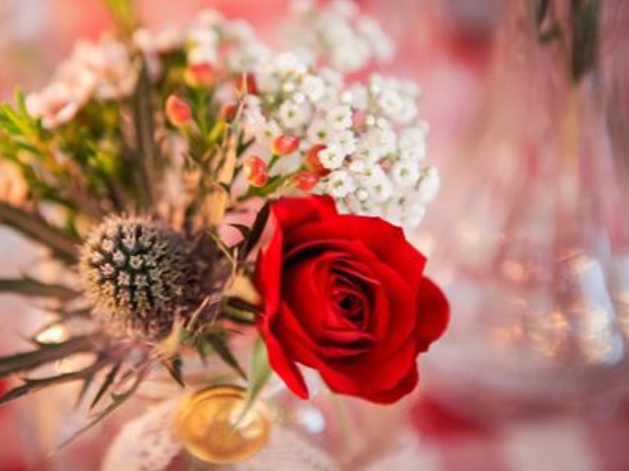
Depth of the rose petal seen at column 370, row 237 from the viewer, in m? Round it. 0.35 m
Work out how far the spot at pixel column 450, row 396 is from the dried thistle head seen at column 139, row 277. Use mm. 175 mm
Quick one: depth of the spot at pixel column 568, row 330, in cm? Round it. 47 cm
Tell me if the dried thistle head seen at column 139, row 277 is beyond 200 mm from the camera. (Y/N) Y
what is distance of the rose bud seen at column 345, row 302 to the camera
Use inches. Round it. 14 in
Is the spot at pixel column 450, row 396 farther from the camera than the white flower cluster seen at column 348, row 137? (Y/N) Y
